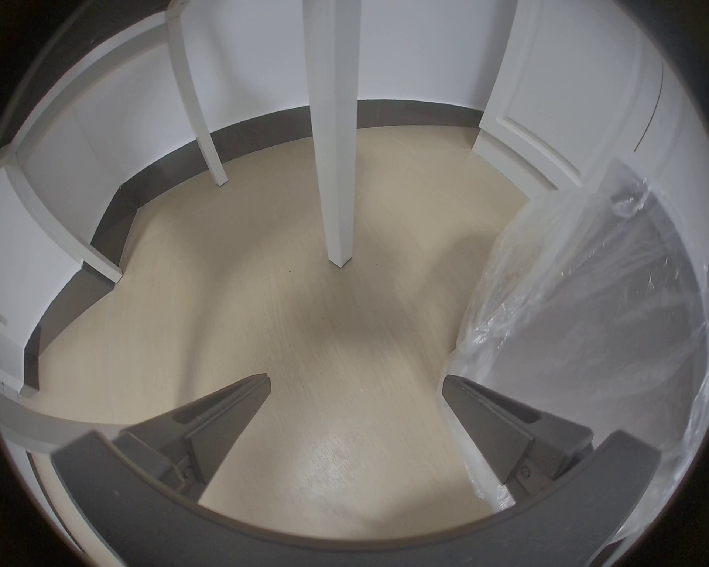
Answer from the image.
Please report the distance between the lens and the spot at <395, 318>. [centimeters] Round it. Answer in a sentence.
In this image, the depth of the spot at <395, 318> is roughly 24 cm.
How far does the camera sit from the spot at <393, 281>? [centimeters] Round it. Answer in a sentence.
The estimated depth of the spot at <393, 281> from the camera is 26 cm.
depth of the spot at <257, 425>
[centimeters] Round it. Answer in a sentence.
Seen from the camera, the spot at <257, 425> lies at a depth of 17 cm.
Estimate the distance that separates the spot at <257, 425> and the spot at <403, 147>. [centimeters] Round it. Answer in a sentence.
The spot at <257, 425> and the spot at <403, 147> sit about 67 cm from each other.
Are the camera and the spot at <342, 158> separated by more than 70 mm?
Yes.
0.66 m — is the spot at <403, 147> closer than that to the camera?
Yes.
